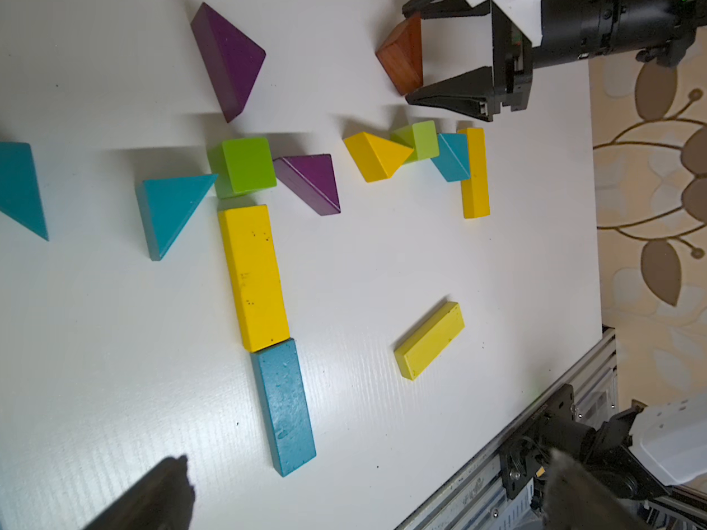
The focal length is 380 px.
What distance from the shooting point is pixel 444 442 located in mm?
398

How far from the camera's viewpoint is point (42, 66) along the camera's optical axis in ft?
0.647

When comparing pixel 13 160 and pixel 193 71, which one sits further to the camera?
pixel 193 71

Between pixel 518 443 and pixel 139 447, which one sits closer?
pixel 139 447

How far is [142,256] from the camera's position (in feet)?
0.743

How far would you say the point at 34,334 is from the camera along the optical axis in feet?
0.652

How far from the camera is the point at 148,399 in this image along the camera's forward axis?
0.231 meters

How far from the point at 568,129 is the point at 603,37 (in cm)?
31.6

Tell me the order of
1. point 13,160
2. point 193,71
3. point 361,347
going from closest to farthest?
point 13,160 → point 193,71 → point 361,347

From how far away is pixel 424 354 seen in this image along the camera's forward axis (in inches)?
14.04

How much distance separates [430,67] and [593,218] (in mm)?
425

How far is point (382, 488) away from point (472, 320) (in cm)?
18.9

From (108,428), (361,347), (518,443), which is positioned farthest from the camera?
(518,443)

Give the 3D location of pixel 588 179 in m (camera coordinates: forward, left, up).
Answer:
(0.599, -0.386, 0.131)

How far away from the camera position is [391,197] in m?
0.342

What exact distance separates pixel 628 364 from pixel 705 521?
0.258 metres

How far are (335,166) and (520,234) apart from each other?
29.3 centimetres

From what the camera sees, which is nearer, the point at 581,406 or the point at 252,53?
the point at 252,53

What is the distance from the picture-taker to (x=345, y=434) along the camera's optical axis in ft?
1.047

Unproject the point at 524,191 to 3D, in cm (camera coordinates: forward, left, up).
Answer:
(48.3, -22.6, 9.0)

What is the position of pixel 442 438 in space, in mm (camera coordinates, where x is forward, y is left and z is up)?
(396, -96, -173)

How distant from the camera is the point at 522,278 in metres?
0.485
